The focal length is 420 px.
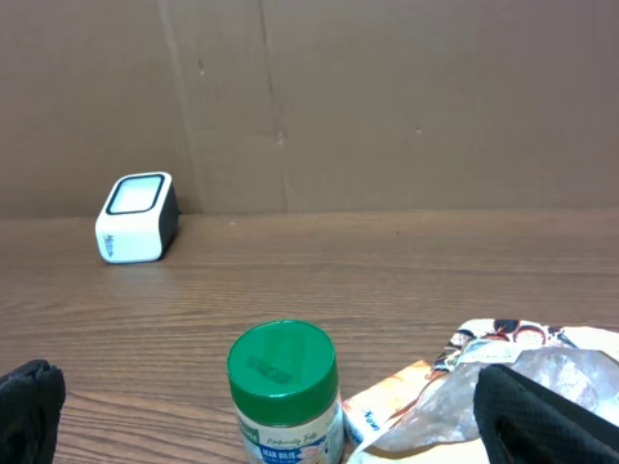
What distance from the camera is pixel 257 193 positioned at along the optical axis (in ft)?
2.167

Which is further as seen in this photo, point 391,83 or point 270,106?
point 270,106

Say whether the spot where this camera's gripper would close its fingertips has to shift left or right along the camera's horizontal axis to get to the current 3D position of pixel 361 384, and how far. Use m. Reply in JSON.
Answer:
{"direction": "right", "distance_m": 0.048}

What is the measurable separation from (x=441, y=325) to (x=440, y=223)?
218mm

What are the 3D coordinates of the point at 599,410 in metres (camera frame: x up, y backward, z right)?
(-0.086, -0.212, 0.139)

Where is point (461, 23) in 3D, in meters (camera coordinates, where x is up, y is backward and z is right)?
(0.251, -0.515, 0.181)

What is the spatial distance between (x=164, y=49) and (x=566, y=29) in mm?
512

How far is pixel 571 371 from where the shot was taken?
0.749 feet

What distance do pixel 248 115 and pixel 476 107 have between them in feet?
1.015

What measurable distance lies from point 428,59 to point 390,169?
5.91 inches

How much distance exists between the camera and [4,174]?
0.739m

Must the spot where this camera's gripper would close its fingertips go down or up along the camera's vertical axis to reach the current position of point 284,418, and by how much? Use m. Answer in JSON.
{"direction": "down", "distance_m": 0.068}

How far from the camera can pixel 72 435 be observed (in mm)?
307

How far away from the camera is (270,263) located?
521mm

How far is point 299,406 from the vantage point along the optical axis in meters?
0.229

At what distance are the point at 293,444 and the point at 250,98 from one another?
48.2 cm

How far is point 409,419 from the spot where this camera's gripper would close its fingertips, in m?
0.174

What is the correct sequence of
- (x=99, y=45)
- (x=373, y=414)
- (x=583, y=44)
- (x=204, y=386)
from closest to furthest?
1. (x=373, y=414)
2. (x=204, y=386)
3. (x=583, y=44)
4. (x=99, y=45)

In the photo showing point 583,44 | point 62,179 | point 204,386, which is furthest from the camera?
point 62,179

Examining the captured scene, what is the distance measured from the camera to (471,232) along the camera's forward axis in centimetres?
54.8

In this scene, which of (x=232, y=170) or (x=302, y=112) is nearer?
(x=302, y=112)

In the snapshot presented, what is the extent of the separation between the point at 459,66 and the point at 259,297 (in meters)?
0.377

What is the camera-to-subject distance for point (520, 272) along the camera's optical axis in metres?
0.457

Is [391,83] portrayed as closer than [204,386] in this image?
No

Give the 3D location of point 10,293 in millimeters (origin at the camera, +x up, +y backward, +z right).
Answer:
(-80, -510, -387)

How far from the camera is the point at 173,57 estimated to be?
589 millimetres

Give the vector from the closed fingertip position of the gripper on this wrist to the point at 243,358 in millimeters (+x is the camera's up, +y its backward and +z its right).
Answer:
(-43, -157, -33)
